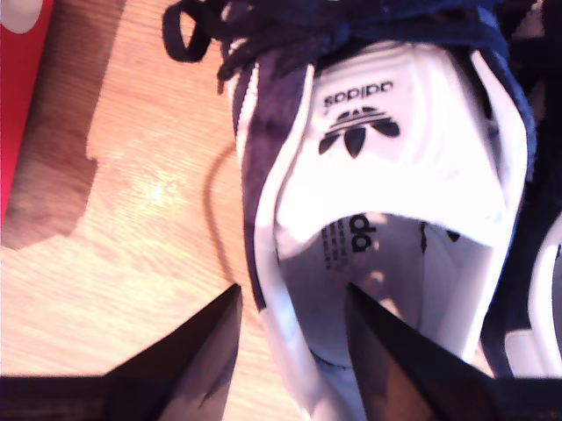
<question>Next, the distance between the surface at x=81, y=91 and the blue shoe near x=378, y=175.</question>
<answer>16.3 cm</answer>
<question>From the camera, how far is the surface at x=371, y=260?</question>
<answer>17.1 cm</answer>
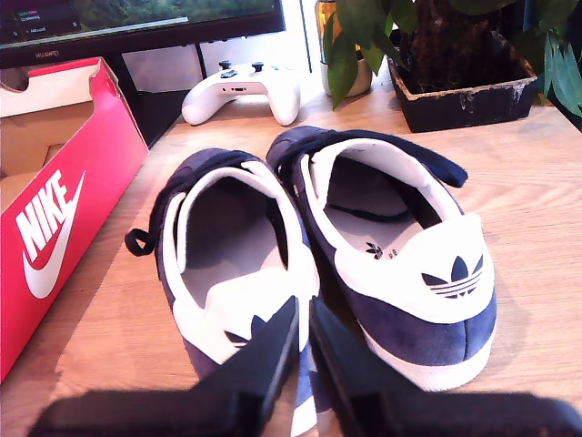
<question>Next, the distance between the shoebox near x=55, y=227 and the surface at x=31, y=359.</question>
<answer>9.5 cm</answer>
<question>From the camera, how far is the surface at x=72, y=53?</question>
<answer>46.4 cm</answer>
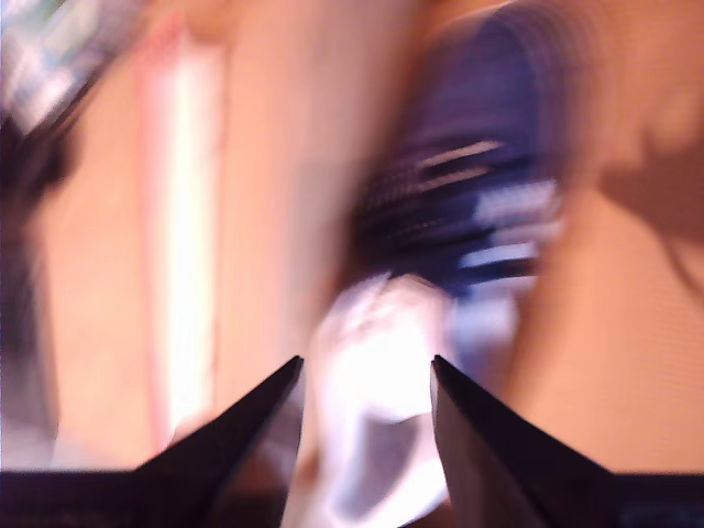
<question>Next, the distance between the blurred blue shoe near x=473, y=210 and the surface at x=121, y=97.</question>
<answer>37.1 cm</answer>
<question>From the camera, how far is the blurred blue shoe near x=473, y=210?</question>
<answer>27.5 cm</answer>
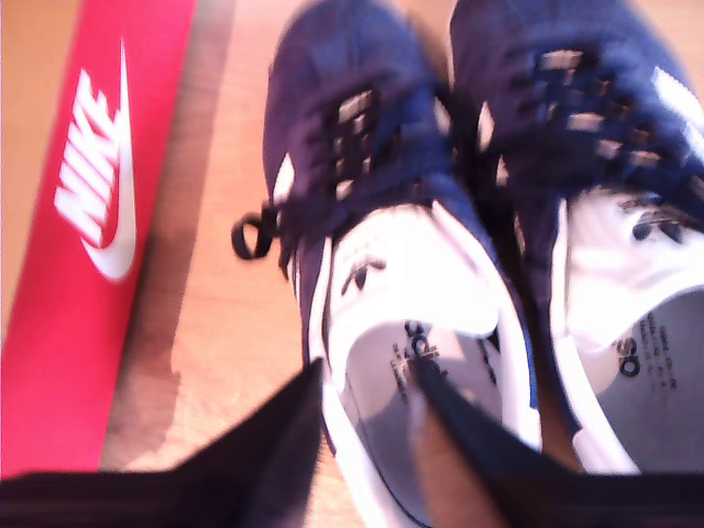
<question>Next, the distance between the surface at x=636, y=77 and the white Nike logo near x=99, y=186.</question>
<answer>23.2 cm</answer>
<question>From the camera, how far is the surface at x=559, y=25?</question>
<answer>20.7 cm</answer>
